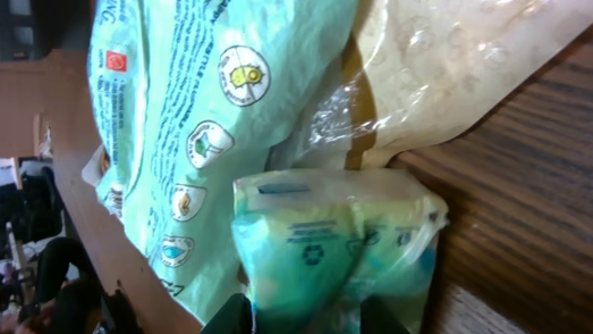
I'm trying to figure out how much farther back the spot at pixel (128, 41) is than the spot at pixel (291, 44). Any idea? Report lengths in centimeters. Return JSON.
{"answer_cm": 2.1}

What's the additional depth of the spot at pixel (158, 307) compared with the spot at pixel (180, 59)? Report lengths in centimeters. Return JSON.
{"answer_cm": 22.1}

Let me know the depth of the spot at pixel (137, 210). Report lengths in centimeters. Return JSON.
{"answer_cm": 13.0}

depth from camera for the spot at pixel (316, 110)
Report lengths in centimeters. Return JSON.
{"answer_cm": 9.4}

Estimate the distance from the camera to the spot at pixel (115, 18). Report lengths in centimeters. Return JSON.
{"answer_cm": 9.8}

